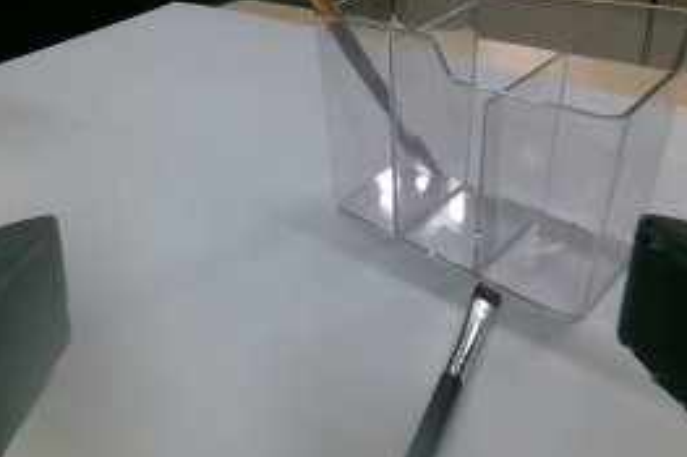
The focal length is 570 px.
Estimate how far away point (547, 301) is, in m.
0.212
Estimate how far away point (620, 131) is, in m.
0.165
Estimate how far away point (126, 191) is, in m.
0.329
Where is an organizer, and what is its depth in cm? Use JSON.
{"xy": [536, 194], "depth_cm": 19.3}
